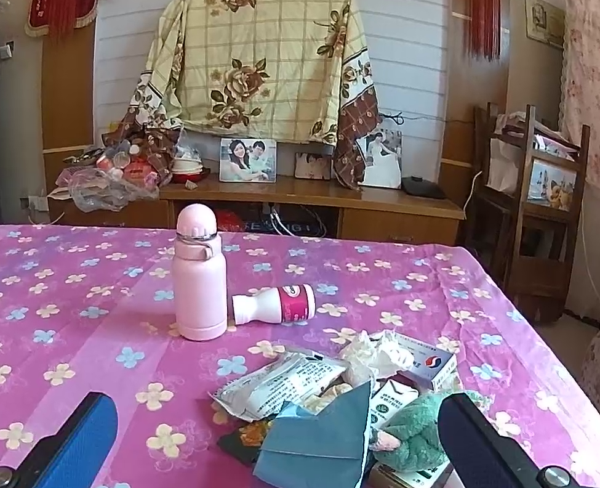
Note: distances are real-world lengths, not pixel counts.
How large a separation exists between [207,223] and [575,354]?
1534 mm

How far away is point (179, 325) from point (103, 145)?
1588 mm

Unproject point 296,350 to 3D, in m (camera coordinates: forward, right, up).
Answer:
(0.455, -0.003, -0.131)

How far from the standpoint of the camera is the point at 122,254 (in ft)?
2.332

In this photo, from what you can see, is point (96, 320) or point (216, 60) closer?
point (96, 320)

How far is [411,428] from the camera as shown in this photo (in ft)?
0.829

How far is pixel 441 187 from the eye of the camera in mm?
1811

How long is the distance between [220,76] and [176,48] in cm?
23.8

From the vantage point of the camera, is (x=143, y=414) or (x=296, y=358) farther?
(x=296, y=358)

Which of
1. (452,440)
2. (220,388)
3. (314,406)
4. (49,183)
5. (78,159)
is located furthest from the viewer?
(49,183)

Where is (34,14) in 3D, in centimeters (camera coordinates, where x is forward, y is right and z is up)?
(138.8, -138.7, 131.5)

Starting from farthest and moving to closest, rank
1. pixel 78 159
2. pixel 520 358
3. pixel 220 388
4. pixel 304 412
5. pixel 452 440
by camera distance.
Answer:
pixel 78 159
pixel 520 358
pixel 220 388
pixel 304 412
pixel 452 440

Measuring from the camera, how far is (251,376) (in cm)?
37.6

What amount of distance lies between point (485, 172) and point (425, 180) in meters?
0.313

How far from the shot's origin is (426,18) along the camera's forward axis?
5.067ft

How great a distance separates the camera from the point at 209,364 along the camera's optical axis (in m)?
0.416

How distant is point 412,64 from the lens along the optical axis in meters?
1.633

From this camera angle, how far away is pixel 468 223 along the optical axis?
70.19 inches

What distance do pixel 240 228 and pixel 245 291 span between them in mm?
1012

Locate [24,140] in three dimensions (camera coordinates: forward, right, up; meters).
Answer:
(1.657, -1.518, 0.634)

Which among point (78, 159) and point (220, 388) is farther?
point (78, 159)

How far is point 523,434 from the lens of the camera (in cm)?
32.1

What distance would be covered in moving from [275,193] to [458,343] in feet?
3.734
